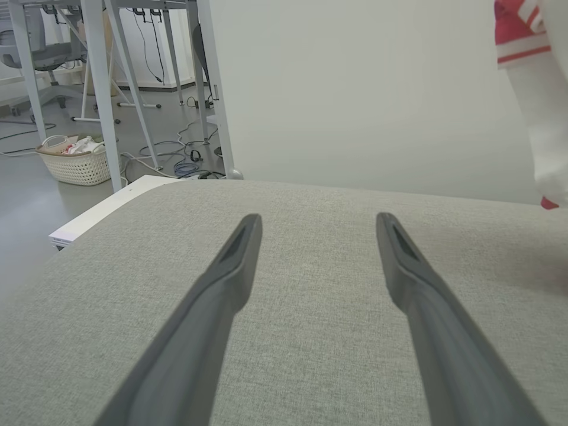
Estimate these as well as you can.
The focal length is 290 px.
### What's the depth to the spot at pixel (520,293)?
23.1 cm

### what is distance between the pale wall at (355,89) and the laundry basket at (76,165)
115.5 cm

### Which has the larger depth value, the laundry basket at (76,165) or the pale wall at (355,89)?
the laundry basket

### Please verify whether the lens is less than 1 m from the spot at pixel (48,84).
no

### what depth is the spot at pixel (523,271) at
25.2 cm

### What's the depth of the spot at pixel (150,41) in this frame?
219.5 cm

